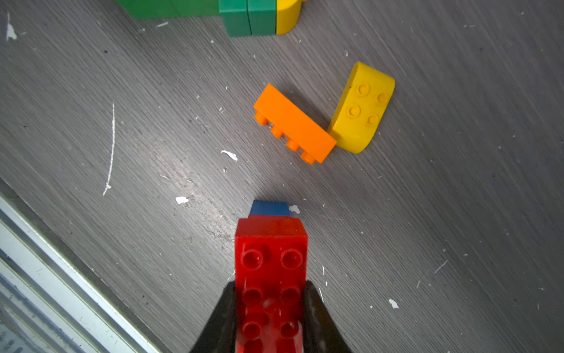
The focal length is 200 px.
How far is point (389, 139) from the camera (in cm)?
17.2
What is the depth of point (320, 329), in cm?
6.8
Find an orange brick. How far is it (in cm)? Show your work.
Pixel: (277, 111)
Edges: (258, 98), (326, 156)
Size in pixels = sqrt((326 - 258)^2 + (156 - 98)^2) = 89 px
Real size ≈ 6.2 cm
Distance from the camera = focal length * real size / size in pixels = 200 * 6.2 / 89 = 13.9 cm
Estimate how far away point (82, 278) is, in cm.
19.4
